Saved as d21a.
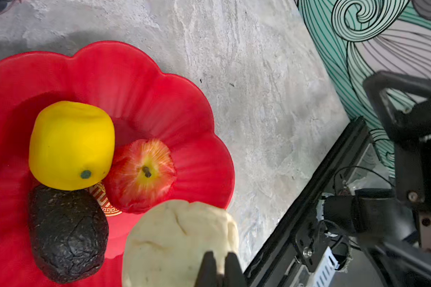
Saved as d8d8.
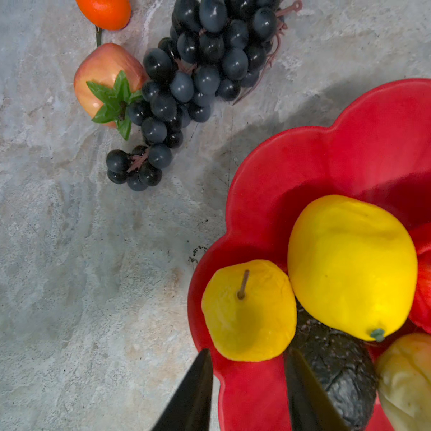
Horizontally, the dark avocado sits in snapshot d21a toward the left.
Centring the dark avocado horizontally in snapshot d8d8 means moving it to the left.
